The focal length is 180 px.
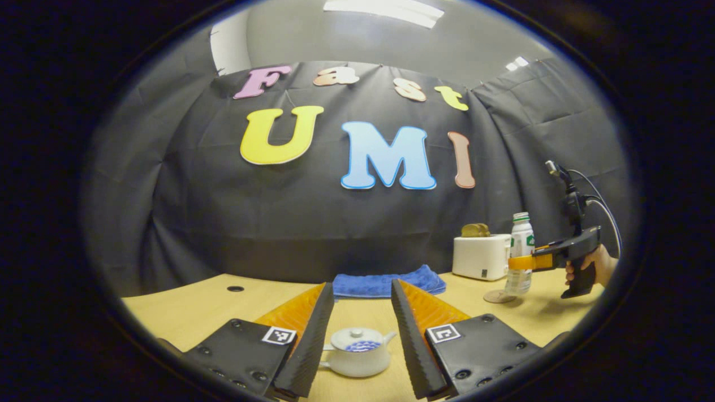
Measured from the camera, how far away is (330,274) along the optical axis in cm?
59.0

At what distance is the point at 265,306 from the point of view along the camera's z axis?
35.4 cm

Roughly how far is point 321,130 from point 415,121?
17.92 inches

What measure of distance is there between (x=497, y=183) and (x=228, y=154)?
1245mm

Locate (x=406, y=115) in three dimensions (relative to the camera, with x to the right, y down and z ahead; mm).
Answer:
(240, -480, 779)

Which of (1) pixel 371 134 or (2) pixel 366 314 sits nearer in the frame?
(2) pixel 366 314

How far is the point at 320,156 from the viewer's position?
2.150ft

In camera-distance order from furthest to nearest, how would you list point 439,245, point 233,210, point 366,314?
point 439,245, point 233,210, point 366,314

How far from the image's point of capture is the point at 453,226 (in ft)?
2.211

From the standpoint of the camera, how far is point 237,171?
1.916 ft

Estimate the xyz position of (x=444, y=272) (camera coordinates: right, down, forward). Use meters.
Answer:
(0.364, 0.336, 0.634)

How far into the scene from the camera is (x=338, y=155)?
66.9 cm

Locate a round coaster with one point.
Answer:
[498,296]

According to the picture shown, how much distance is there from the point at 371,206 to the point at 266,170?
0.420 metres

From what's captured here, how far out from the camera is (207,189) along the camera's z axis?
21.39 inches

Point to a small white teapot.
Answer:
(360, 353)

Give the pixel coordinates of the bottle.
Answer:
(521, 252)

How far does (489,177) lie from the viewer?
72.5 centimetres

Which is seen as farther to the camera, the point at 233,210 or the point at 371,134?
the point at 371,134

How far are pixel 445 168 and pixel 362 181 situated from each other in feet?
1.291
